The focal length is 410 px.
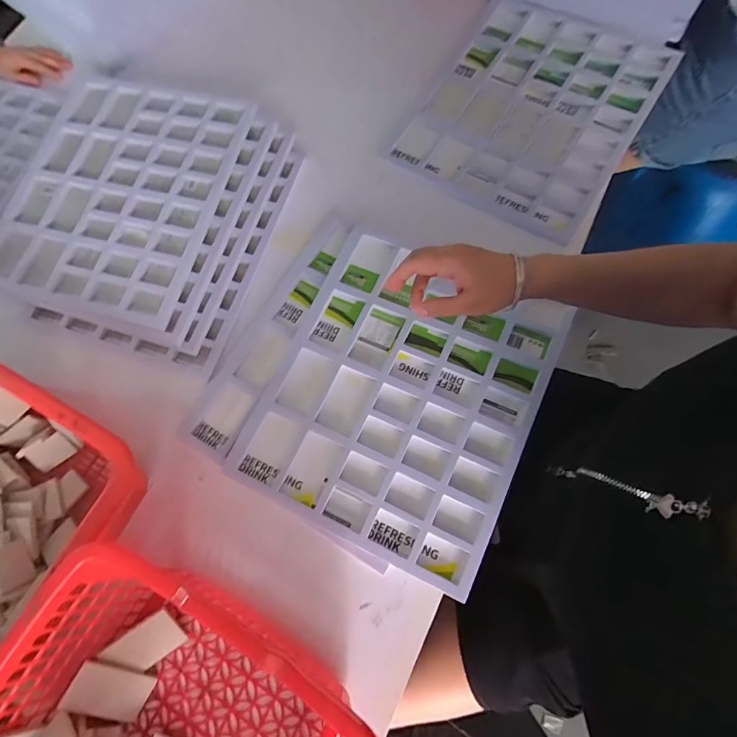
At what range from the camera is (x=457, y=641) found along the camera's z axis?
52.3cm

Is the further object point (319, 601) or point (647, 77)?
point (647, 77)

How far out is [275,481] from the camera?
0.547 metres

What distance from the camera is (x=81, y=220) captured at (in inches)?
26.11

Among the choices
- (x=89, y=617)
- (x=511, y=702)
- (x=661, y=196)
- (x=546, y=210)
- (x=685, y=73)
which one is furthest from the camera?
(x=661, y=196)

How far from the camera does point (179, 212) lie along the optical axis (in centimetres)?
65.2

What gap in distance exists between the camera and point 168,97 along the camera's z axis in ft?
2.416

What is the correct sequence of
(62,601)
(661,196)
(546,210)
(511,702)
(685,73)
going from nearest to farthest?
(62,601), (511,702), (546,210), (685,73), (661,196)

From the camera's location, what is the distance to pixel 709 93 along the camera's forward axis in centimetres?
76.0

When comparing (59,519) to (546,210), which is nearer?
(59,519)

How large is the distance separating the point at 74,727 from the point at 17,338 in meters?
0.553

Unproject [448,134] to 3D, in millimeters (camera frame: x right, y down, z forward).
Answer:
(132, -386, 706)

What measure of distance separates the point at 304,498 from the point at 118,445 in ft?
0.761

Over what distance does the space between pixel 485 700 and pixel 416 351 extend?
455mm

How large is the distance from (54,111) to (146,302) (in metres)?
0.492

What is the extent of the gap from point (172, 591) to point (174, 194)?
22.40 inches

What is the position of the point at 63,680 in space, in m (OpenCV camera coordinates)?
(-0.342, 0.351, 0.436)

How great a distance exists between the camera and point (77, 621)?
0.417 metres

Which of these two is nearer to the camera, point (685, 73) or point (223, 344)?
point (223, 344)

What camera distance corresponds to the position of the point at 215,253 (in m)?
0.651

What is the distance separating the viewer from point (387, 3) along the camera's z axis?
0.839 meters

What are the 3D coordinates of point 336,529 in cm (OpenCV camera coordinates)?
(-4.1, 20.6, 51.2)

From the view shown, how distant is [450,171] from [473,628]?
2.237 ft
